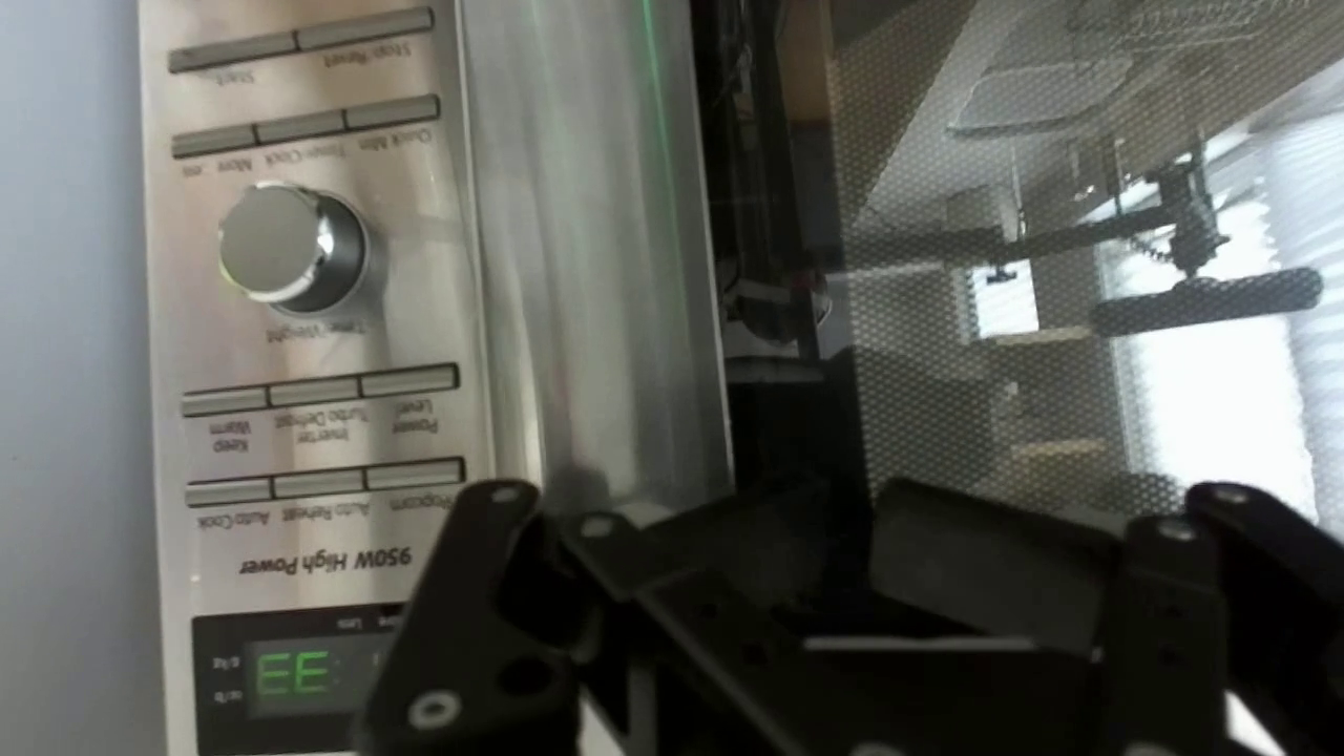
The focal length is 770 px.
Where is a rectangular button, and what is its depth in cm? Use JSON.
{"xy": [426, 474], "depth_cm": 16.8}
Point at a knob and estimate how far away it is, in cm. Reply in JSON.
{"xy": [291, 234], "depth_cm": 16.3}
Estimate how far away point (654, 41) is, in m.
0.17
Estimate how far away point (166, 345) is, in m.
0.18
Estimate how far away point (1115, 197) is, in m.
0.16
